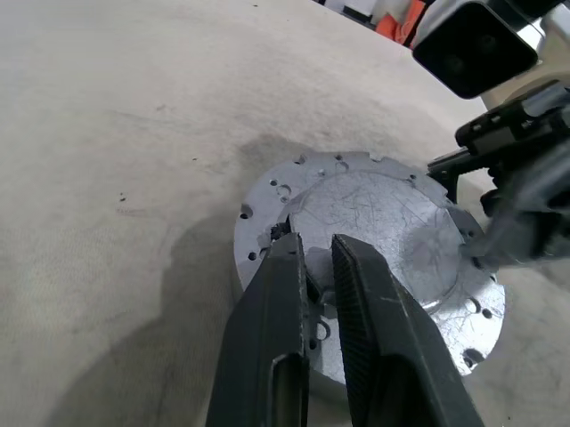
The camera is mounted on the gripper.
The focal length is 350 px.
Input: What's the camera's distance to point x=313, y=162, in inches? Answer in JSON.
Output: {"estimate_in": 5.8}
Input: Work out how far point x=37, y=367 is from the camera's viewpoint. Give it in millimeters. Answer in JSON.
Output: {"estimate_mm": 95}
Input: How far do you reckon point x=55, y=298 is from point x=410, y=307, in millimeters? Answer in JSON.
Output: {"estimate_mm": 105}
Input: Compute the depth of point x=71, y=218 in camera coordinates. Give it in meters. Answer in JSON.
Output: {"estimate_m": 0.130}
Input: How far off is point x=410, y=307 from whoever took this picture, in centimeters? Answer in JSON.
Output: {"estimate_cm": 6.7}
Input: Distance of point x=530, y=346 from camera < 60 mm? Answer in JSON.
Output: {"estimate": false}
